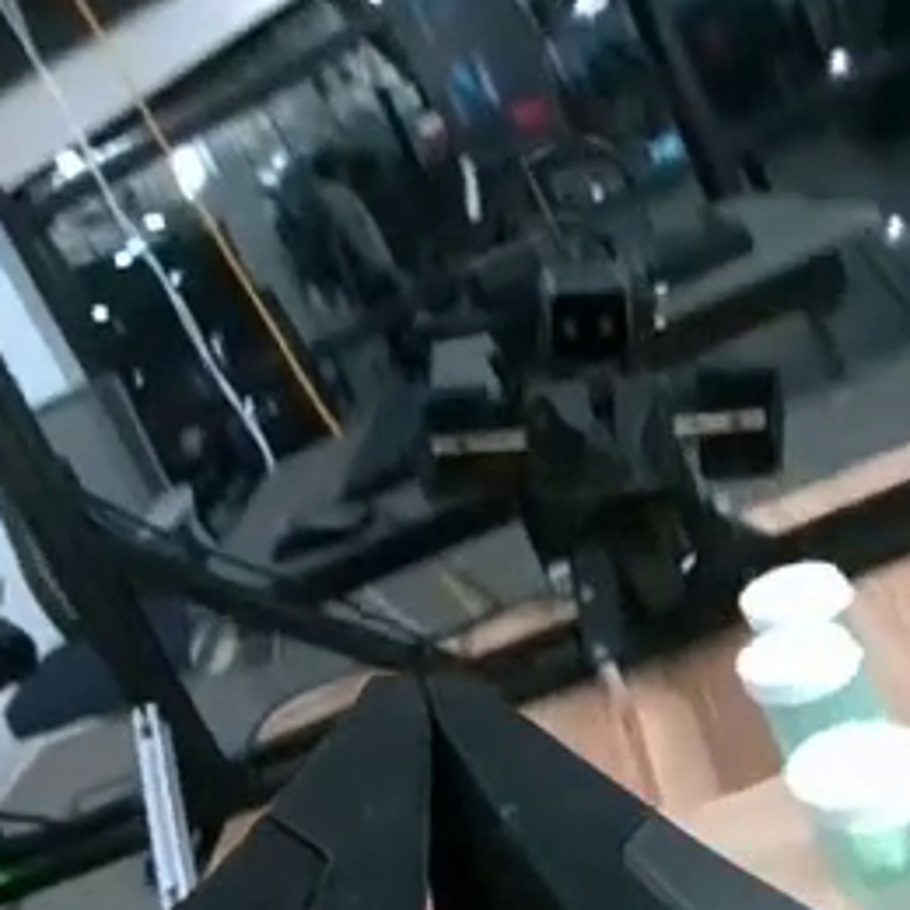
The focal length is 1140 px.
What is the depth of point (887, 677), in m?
0.616
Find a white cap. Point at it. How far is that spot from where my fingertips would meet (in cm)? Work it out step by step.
Where the fingertips would meet: at (437, 714), depth ≈ 10.9 cm
White cap: at (806, 593), depth ≈ 29.8 cm
Ahead = object depth - fingertip depth = 29.8 - 10.9 = 18.9 cm
Right of the fingertips ≈ 11.6 cm
Down from the fingertips ≈ 0.0 cm
Total distance = √(ahead² + right² + down²) = √(18.9² + 11.6² + 0.0²) = 22.2 cm
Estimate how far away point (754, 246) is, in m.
1.124
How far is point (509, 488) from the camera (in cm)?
59.7
